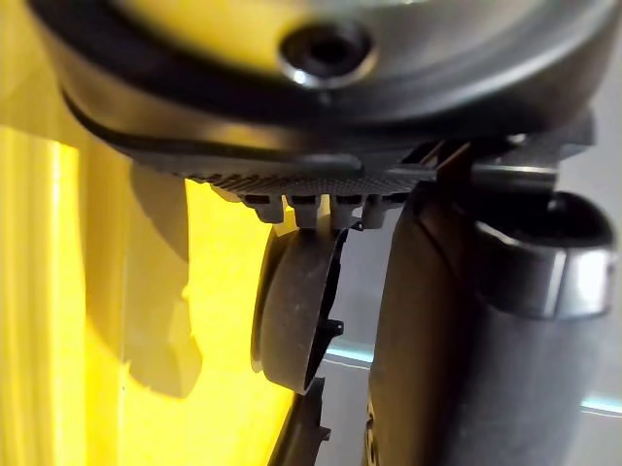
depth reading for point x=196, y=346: 13.0 cm
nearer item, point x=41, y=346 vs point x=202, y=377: point x=41, y=346
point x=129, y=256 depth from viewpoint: 8.7 cm
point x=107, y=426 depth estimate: 8.0 cm
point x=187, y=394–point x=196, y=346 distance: 2.2 cm
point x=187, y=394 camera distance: 13.1 cm
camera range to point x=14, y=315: 6.1 cm
